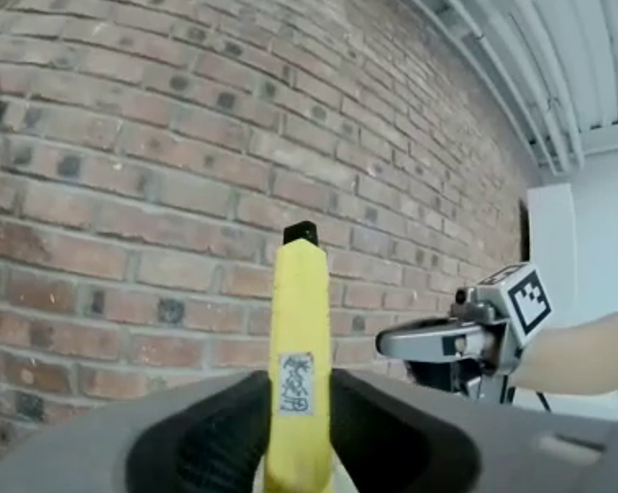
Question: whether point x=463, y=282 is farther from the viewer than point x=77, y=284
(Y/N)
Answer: Y.

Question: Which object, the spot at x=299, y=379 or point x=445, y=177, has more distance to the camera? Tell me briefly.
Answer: Looks like point x=445, y=177.

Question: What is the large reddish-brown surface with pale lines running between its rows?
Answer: A brick wall

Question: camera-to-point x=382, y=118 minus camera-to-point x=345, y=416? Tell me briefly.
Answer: 50.0 cm farther.

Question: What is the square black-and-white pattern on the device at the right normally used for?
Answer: Visual tracking by a camera

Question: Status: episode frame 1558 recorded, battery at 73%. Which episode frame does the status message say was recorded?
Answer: Frame 1558

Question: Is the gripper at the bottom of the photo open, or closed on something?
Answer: It is closed on a yellow object.

